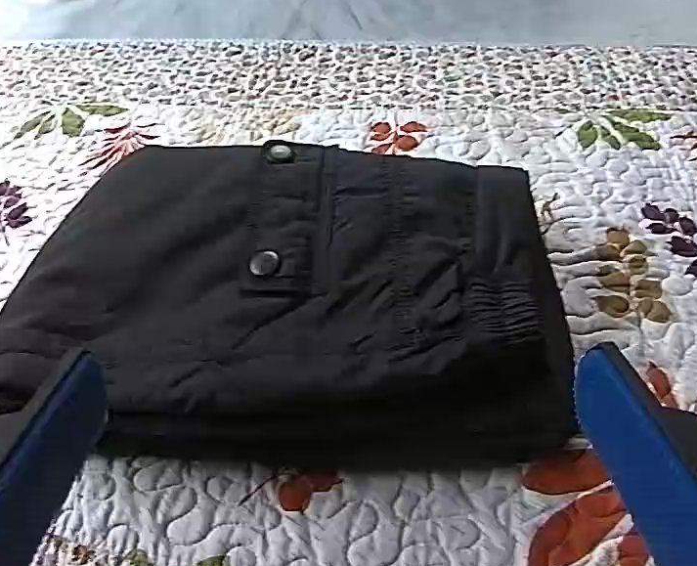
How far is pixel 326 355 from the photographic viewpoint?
0.992 feet

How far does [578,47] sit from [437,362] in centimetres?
56.0

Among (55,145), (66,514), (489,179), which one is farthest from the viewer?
(55,145)

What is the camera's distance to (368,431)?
0.306 meters

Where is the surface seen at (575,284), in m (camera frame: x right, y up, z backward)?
(0.160, -0.005, -0.405)

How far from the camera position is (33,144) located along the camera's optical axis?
22.72 inches

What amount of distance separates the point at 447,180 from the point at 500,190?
0.034 meters

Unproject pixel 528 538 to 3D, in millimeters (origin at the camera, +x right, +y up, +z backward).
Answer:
(93, -138, -289)

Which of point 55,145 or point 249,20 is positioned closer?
point 55,145

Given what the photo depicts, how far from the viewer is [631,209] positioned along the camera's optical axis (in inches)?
17.85

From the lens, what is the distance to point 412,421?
304 mm

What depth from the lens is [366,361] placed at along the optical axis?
11.63 inches

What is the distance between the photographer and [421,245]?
0.343 meters

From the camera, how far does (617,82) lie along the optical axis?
60.3 centimetres

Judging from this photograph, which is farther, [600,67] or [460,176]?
[600,67]

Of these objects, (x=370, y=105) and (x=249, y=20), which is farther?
(x=249, y=20)

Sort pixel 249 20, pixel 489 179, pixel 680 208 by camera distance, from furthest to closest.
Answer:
pixel 249 20
pixel 680 208
pixel 489 179

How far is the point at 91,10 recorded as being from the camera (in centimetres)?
84.2

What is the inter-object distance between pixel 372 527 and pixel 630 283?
24.5cm

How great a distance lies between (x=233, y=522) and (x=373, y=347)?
4.87 inches

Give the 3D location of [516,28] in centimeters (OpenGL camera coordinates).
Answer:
(22.5, 32.9, -72.1)

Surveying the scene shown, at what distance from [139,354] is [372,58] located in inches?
20.10

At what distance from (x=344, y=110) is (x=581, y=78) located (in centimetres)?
27.2
